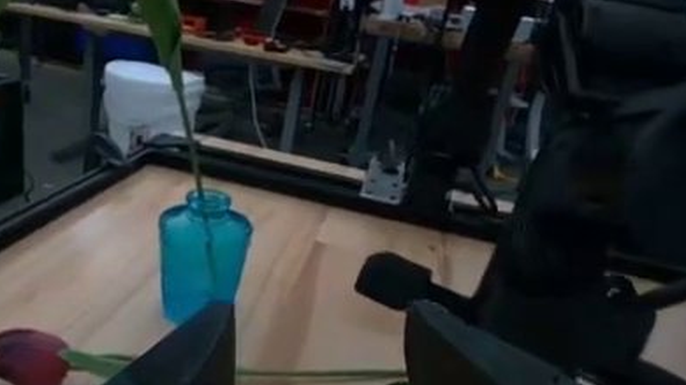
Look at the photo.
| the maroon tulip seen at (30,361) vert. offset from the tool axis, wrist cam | down 135 mm |
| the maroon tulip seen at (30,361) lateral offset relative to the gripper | left 159 mm |
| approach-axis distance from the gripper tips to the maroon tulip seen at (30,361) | 198 mm |
